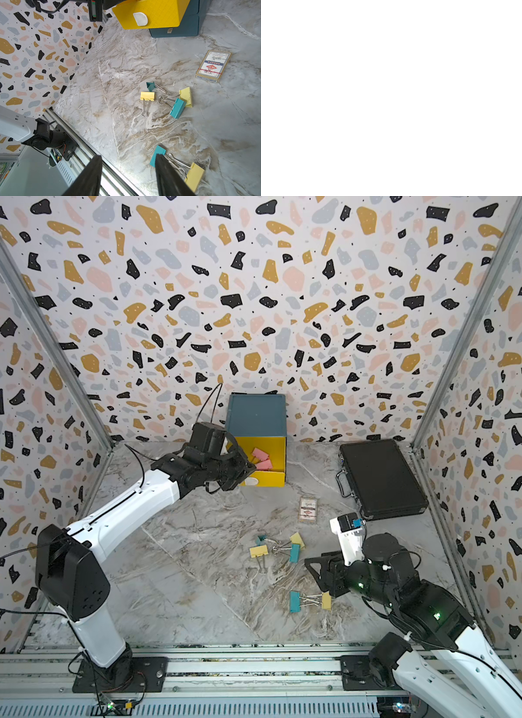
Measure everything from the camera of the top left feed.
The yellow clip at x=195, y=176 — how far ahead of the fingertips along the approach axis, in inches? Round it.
The yellow clip at x=195, y=176 is 3 in ahead.

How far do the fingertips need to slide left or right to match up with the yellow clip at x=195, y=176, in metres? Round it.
That's 0.14 m right.

